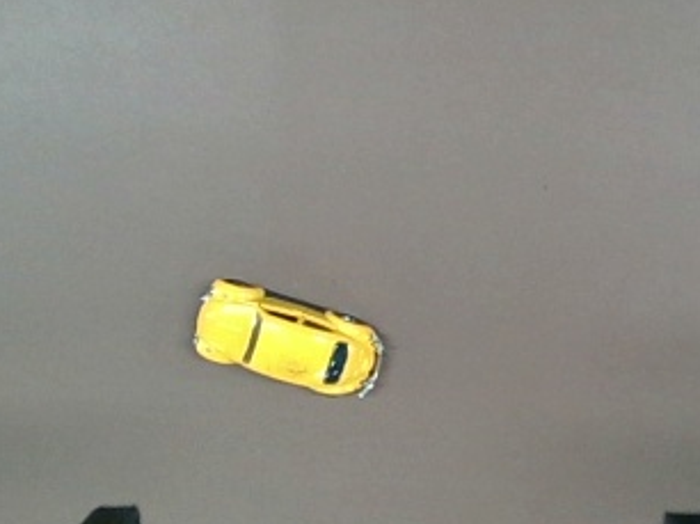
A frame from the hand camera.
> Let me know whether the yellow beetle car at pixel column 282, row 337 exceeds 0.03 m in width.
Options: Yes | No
Yes
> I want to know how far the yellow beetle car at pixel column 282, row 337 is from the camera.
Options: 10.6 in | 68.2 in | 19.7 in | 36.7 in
19.7 in
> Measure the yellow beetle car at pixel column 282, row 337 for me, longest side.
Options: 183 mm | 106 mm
106 mm
